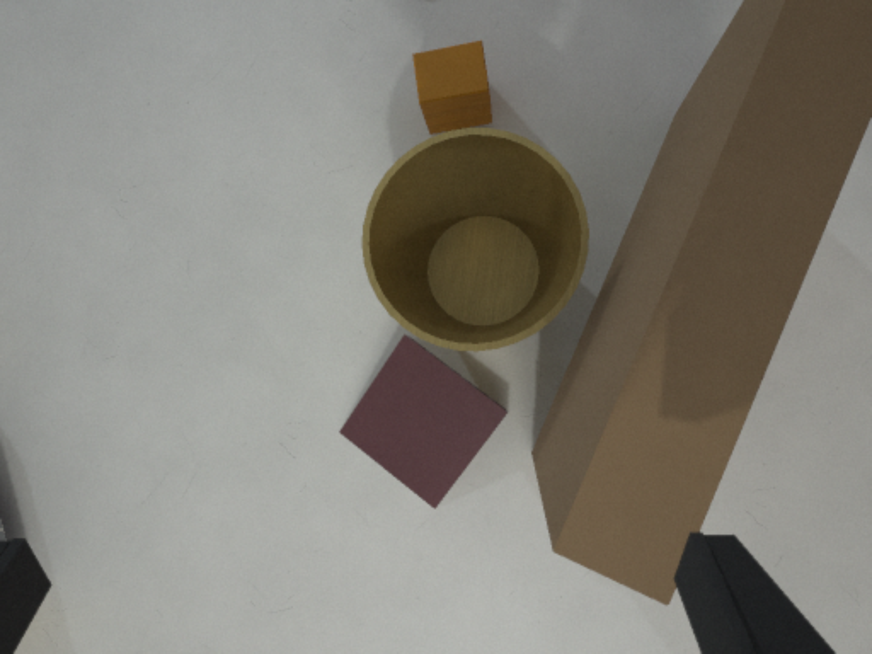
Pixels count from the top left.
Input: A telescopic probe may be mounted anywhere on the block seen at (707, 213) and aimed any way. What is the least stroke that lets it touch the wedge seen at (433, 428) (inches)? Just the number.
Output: 0.7
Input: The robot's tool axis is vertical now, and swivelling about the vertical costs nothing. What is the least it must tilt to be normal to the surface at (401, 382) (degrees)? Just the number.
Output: 15
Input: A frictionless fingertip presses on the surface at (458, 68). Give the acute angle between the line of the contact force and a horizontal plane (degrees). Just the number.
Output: 90
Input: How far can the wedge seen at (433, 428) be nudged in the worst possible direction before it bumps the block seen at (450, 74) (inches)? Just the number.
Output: 4.3
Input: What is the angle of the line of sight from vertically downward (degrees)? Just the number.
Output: 9
